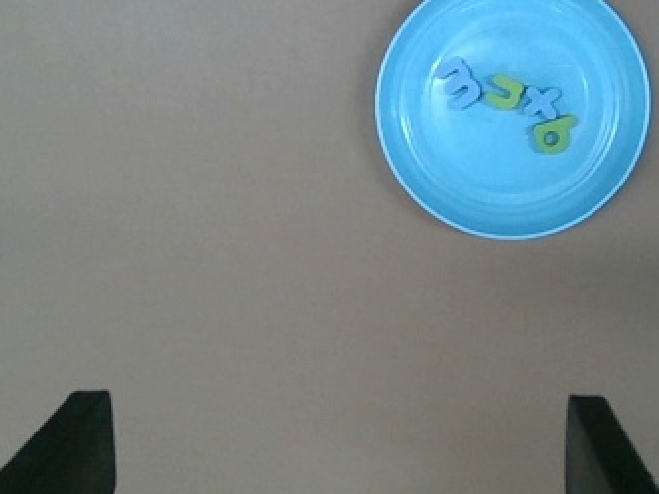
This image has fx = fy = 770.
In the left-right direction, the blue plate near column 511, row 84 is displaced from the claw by ten centimetres right.
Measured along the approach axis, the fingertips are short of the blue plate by forty-two centimetres.
